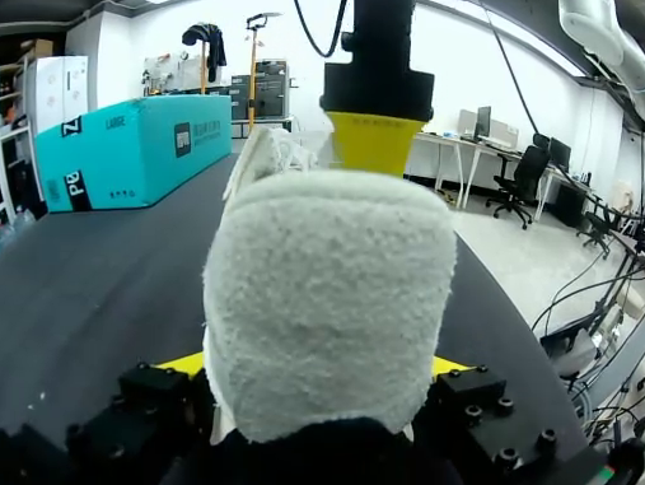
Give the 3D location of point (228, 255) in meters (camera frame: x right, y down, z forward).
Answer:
(-0.020, 0.003, 0.054)

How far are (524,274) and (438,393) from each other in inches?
87.43

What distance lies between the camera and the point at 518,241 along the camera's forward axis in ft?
7.127

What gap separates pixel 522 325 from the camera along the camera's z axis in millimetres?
167

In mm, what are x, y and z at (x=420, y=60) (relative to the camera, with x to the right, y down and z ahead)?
(1188, -2201, 2522)

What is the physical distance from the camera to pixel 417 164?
3291 millimetres

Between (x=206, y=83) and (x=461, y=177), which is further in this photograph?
(x=461, y=177)

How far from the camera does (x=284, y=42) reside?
7.766 ft

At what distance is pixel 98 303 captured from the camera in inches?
6.00

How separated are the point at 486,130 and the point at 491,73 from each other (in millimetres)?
1133

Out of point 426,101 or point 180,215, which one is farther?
point 180,215

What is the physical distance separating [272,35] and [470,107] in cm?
257.0

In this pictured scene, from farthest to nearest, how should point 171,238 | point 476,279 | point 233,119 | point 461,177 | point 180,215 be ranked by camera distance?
point 461,177 → point 233,119 → point 180,215 → point 171,238 → point 476,279

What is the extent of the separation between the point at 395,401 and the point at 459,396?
0.024 meters

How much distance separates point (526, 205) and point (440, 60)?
2368 millimetres

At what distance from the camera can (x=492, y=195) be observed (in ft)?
10.997

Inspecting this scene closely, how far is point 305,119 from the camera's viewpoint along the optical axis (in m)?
2.856

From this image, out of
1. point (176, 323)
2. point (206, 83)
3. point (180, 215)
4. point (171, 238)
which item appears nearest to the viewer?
point (176, 323)

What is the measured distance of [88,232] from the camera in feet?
0.824

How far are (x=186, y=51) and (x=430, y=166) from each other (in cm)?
349.2

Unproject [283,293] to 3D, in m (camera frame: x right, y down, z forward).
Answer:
(-0.008, 0.010, 0.052)

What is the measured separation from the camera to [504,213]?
9.327 ft

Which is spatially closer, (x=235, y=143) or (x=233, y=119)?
(x=233, y=119)
